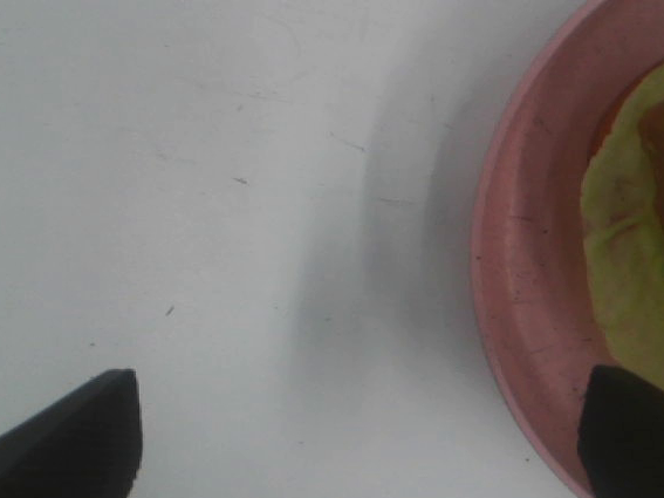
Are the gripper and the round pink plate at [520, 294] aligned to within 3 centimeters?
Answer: No.
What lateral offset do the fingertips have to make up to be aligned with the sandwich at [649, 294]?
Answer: Right by 9.1 centimeters.
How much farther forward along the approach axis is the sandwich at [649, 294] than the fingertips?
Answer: 6.5 centimeters.
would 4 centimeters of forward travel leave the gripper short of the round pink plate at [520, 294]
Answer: Yes.
